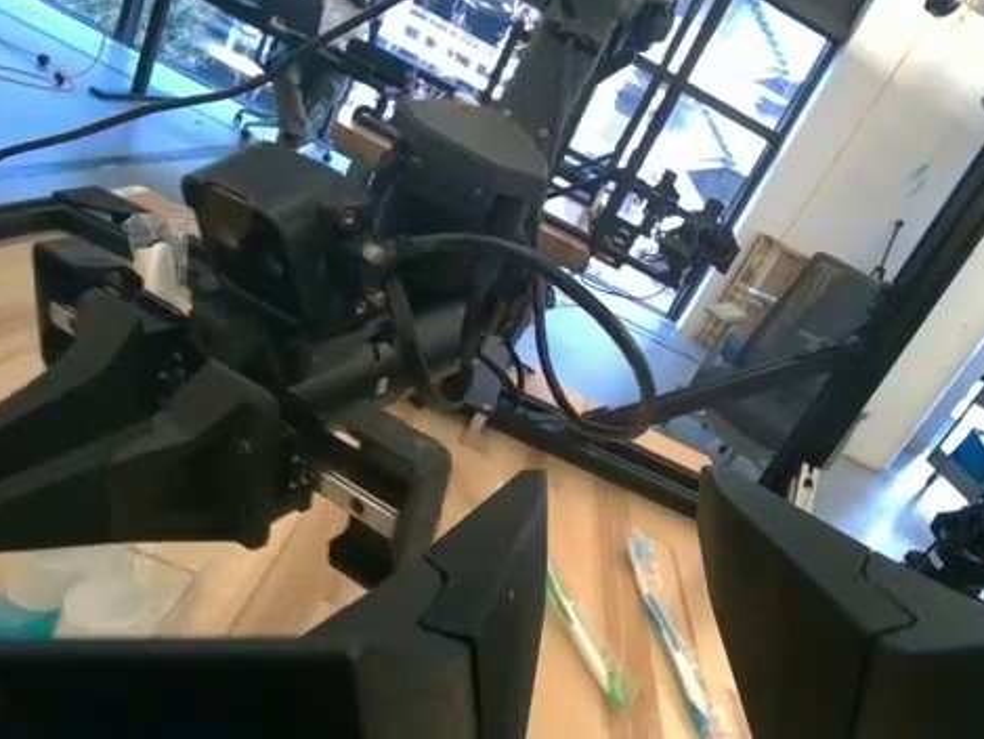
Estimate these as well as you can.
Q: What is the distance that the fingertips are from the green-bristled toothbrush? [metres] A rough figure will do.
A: about 0.37 m
